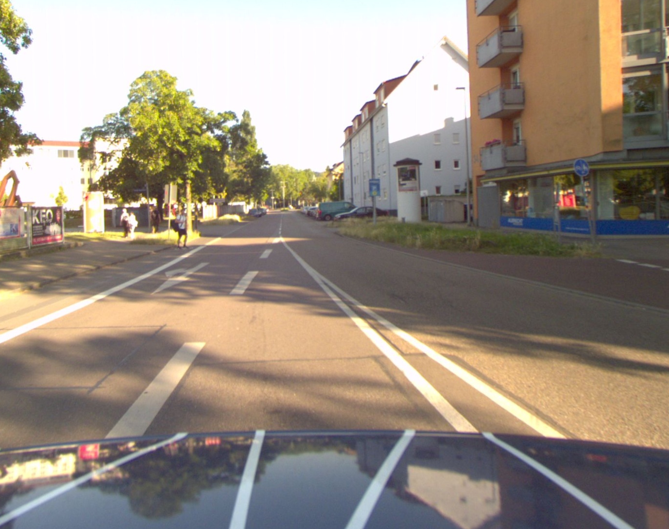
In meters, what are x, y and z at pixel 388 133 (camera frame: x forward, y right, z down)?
(47.70, 5.36, -14.03)

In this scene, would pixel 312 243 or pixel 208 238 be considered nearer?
pixel 312 243

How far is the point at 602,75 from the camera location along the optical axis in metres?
16.3

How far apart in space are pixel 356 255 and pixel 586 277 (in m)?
6.67

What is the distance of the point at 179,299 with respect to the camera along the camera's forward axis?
8.26 meters

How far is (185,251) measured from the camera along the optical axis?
60.1 feet

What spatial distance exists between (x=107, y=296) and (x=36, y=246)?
29.3 feet

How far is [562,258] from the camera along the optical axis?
13594 mm

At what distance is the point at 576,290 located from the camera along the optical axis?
9.62m

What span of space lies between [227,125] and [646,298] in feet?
65.8

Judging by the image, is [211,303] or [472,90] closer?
[211,303]

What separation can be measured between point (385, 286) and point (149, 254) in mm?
10892

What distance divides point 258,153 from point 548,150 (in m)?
46.3

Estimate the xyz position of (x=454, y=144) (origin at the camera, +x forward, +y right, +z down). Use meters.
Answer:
(48.47, 12.17, -12.88)

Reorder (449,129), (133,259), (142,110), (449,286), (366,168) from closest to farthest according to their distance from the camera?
(449,286) < (133,259) < (142,110) < (449,129) < (366,168)

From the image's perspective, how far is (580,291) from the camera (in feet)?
31.2

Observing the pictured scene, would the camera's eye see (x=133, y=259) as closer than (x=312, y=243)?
Yes

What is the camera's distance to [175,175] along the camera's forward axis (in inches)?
954

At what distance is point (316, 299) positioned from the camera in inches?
322

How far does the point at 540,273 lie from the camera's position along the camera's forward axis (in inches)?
459

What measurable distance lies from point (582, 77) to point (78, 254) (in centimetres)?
2059

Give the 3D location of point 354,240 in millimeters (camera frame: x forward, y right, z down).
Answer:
(21407, 733, -1194)

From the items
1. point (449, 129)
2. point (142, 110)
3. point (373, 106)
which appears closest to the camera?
point (142, 110)
